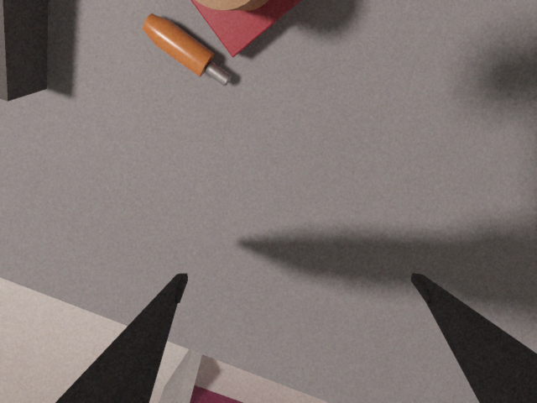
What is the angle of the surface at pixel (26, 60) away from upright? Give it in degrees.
0 degrees

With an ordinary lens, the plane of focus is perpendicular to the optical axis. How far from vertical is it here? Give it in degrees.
60 degrees

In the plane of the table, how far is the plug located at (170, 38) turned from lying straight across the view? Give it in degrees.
35 degrees

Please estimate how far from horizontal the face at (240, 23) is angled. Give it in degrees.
0 degrees

